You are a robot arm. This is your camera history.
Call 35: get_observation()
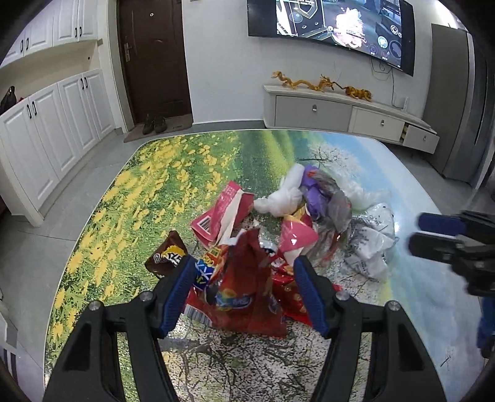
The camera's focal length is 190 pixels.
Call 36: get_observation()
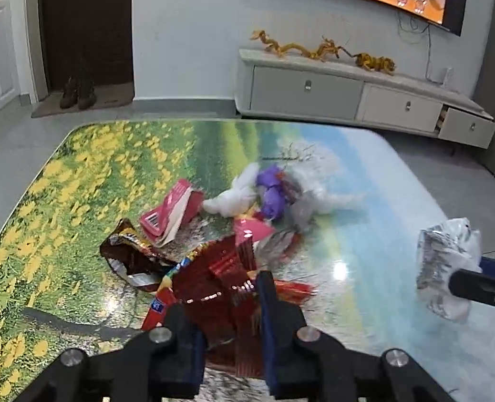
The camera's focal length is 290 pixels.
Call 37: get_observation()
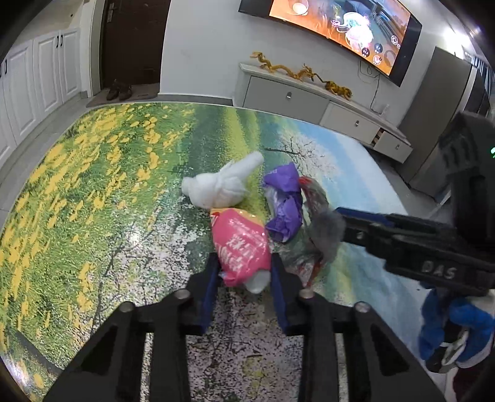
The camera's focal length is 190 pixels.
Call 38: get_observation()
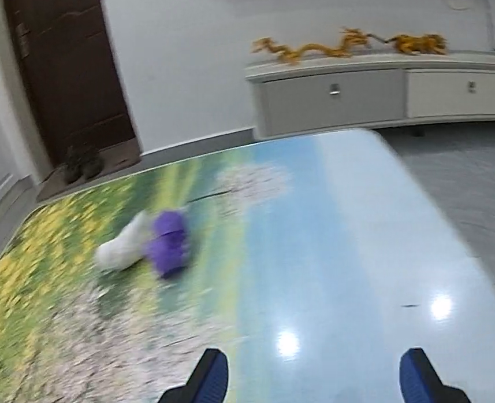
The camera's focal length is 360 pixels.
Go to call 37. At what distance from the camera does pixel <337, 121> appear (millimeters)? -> 1219 mm
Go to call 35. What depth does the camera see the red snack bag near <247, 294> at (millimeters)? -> 100 mm
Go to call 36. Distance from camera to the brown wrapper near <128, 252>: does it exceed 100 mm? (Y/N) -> Y
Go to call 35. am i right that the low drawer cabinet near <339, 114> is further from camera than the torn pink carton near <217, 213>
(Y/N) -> Y
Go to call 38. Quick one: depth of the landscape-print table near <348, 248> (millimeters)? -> 291 mm
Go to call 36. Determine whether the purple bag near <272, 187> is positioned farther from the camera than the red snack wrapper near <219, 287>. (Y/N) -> Y
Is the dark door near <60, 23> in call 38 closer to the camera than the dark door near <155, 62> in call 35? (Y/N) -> N
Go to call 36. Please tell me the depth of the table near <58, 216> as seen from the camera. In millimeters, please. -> 287 mm
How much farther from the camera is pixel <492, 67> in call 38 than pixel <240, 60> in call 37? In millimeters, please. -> 164 mm
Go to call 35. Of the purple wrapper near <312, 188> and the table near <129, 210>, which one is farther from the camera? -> the table
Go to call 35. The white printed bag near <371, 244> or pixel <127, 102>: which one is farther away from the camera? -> pixel <127, 102>
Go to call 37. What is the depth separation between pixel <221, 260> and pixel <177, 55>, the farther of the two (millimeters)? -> 879 mm
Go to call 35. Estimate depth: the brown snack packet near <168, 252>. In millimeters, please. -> 134 mm
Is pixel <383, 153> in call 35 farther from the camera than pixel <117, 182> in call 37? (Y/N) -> Y
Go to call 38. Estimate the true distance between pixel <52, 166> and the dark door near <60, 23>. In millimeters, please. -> 1041 mm
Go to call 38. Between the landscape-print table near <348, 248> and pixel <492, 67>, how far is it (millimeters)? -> 1516 mm
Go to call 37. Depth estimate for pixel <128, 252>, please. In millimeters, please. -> 118 mm
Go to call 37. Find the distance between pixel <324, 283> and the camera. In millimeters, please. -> 137 mm
